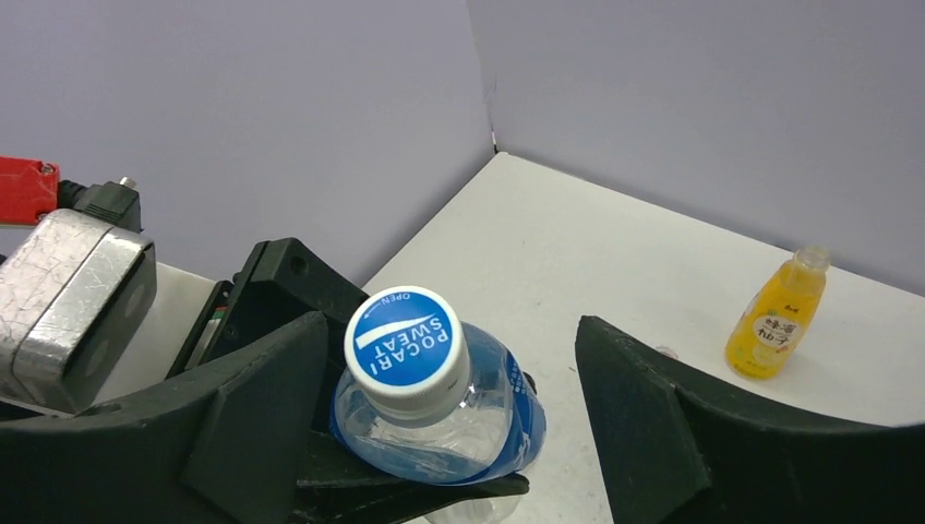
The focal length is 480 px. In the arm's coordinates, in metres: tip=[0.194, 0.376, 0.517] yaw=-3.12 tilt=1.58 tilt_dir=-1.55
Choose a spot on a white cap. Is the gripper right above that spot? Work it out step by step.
White cap: pixel (406, 352)
Spot straight below the gripper: below the image
Offset right in the image ≈ -0.005 m
Offset up in the image ≈ -0.027 m, after correcting for the viewing angle (in raw pixels, the point is above the landing spot)
Image right, in the arm's axes = (cos(yaw), sin(yaw)) = (cos(-3.12), sin(-3.12)) = (-1.000, -0.022)
Image up, in the arm's axes = (-sin(yaw), cos(yaw)) = (0.022, -1.000)
Move = offset right · image right + offset up · image up = -0.005 · (-1.000, -0.022) + (-0.027) · (0.022, -1.000) = (0.004, 0.027) m
Goal = tip + move = (0.194, 0.376) + (0.004, 0.027) = (0.198, 0.403) m
Distance to move = √(0.004² + 0.027²) = 0.027 m
Lined up (within 0.02 m)? 0.027 ≥ 0.02, so no
